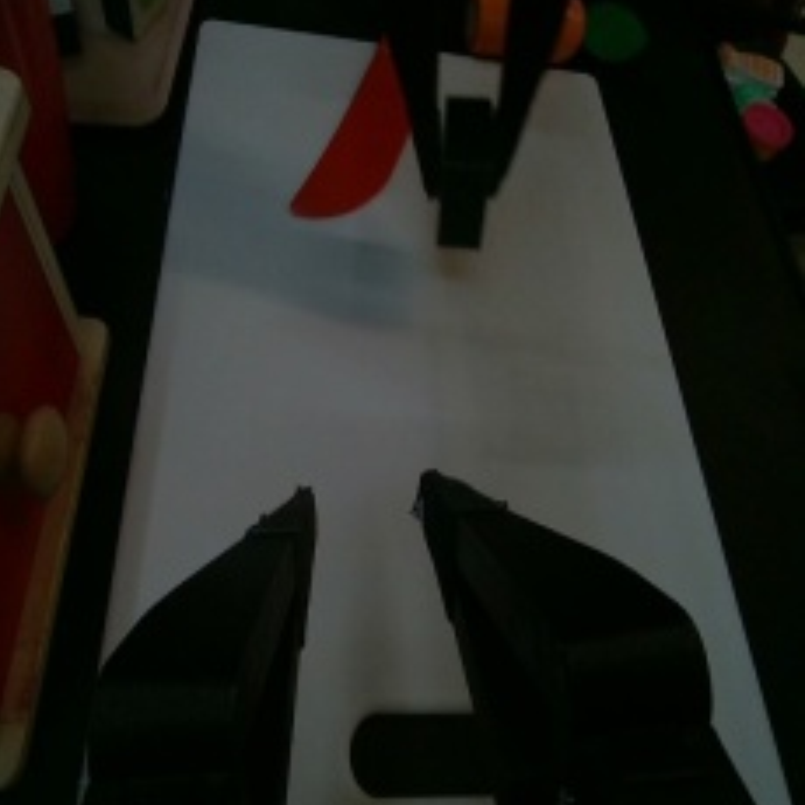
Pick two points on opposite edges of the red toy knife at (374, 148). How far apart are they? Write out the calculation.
Actual size: about 4.0 cm
Endpoints: (336, 127), (397, 162)
Apparent size = sqrt((397 - 336)^2 + (162 - 127)^2) = 70 px
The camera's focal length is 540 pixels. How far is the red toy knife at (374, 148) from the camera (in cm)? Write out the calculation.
Distance from the camera = focal length * actual size / apparent size = 540 * 4.0 / 70 = 30.9 cm
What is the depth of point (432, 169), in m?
0.23
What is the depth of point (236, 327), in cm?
26.8
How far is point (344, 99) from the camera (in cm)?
33.6
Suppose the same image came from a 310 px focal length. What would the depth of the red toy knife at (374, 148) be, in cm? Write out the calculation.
Distance from the camera = focal length * actual size / apparent size = 310 * 4.0 / 70 = 17.7 cm
